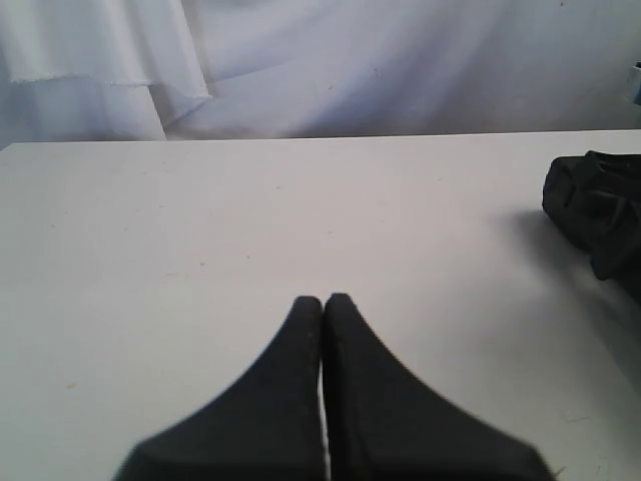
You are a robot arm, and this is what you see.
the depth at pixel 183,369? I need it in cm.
35.2 cm.
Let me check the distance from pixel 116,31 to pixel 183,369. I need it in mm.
575 mm.
